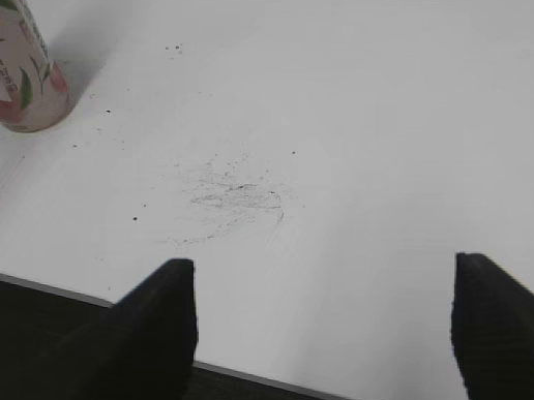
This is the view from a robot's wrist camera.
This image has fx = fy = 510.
For the fingers to line up with the bottle, the hand should shift 23 cm to the left.
